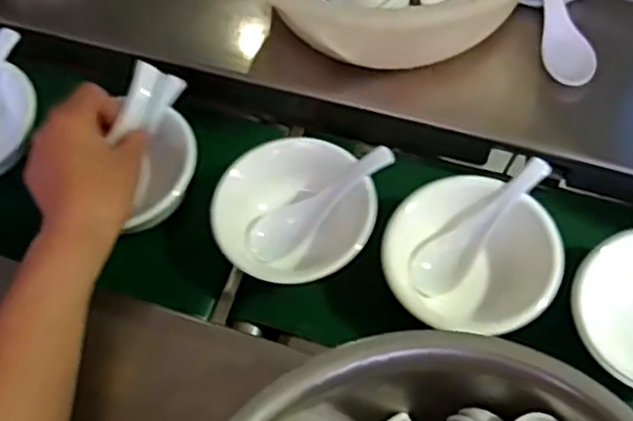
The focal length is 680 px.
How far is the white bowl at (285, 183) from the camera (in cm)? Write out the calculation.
Opposite edges: (209, 213), (377, 213)
Real size ≈ 12.1 cm
Apparent size = 377 - 209 = 168 px
Depth = focal length × real size / apparent size = 680 × 12.1 / 168 = 49.0 cm
